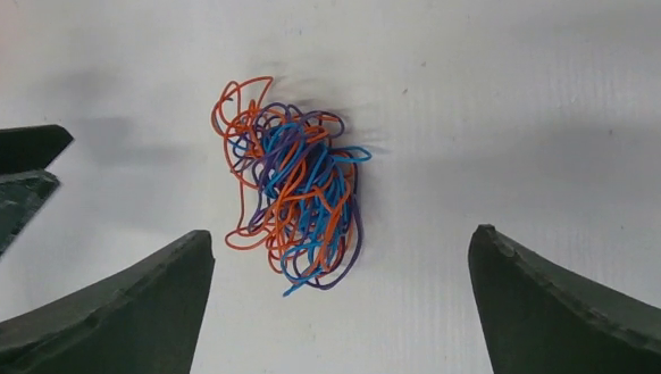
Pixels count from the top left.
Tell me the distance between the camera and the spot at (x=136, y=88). 385 mm
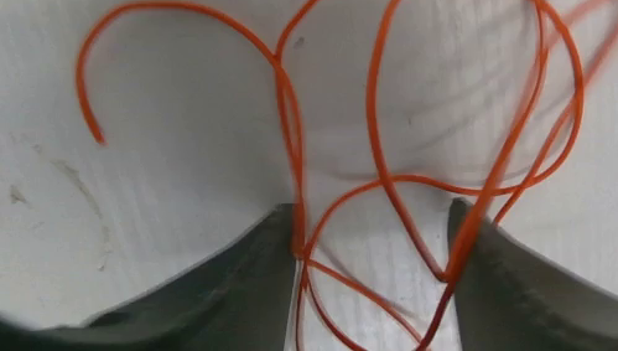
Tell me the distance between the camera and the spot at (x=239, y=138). 146 mm
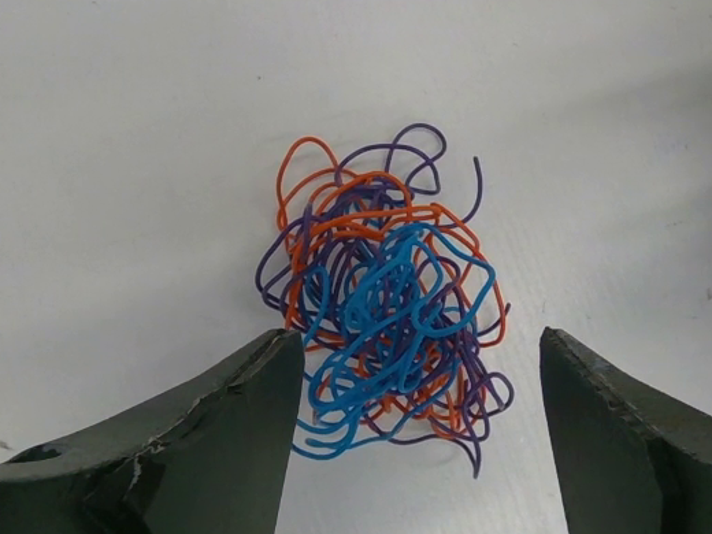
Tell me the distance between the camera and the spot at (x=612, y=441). 87 mm
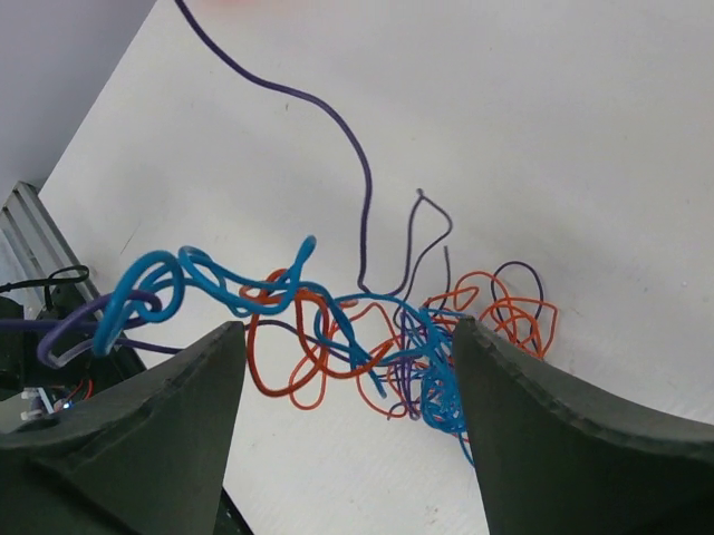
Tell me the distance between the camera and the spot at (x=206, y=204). 449 mm
